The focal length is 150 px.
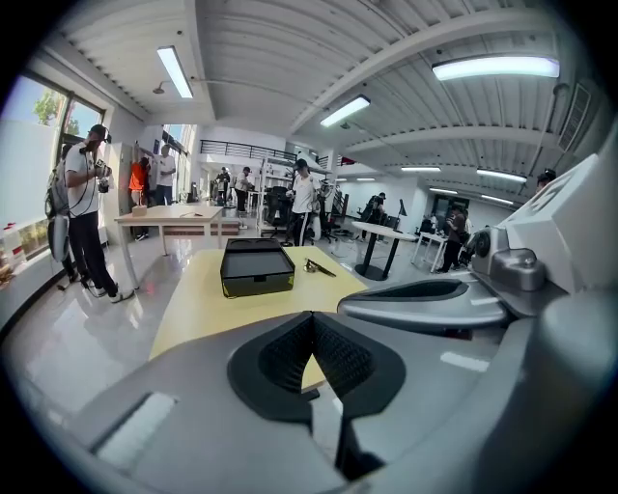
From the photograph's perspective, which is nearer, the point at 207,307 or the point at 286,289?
the point at 207,307

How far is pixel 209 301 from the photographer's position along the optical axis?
1301 mm

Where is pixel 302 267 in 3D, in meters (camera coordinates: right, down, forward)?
(-0.195, 0.393, 2.283)

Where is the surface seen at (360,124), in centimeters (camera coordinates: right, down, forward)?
(332.7, -866.1, 867.0)

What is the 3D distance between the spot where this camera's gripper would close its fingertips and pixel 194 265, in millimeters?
2527

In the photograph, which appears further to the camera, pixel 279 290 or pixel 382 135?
pixel 382 135

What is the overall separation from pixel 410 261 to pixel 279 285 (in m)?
12.07

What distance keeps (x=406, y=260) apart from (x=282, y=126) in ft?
48.85

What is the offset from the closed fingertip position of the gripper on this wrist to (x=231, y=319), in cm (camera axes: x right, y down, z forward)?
(-80.1, 67.6, 106.5)

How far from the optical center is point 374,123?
8091mm

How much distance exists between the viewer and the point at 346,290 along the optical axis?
6.208 ft

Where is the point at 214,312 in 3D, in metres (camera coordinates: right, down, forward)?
(-0.994, 0.688, 1.199)

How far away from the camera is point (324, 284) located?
6.450 ft

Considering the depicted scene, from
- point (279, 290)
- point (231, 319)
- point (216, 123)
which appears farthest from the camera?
point (216, 123)

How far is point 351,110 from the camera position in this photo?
20.044 feet

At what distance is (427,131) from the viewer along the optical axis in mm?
7038

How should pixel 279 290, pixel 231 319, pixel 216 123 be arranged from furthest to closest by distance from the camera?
pixel 216 123, pixel 279 290, pixel 231 319

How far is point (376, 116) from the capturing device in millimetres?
7286

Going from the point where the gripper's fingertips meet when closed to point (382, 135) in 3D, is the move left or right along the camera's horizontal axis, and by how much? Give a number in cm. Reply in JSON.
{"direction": "right", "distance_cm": 542.7}

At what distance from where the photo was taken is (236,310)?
1294 millimetres

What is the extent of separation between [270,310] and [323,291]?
0.71 m

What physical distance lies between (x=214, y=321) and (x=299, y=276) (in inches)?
47.70

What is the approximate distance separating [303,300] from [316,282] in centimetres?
42.3

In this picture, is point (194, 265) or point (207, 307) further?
point (194, 265)

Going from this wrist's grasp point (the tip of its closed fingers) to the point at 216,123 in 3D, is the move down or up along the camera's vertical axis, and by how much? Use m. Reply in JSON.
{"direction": "up", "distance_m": 9.197}

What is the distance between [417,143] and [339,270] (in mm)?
13002

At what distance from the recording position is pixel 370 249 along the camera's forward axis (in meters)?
8.09
